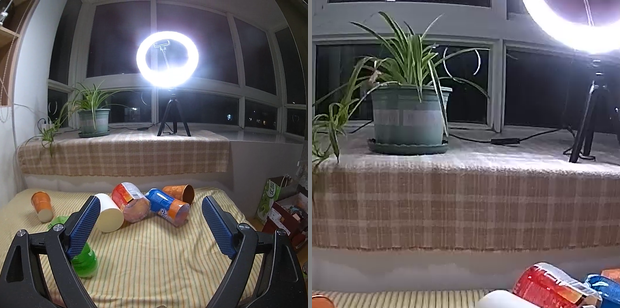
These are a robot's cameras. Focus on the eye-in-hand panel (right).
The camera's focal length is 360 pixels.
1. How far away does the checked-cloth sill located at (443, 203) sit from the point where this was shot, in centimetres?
52.9 centimetres
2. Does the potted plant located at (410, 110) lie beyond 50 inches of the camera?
No
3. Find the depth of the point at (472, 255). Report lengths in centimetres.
55.0 centimetres
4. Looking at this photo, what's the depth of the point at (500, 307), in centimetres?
37.3 centimetres
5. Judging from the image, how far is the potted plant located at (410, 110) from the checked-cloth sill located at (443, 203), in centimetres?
17.3 centimetres
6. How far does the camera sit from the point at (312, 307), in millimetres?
333 millimetres
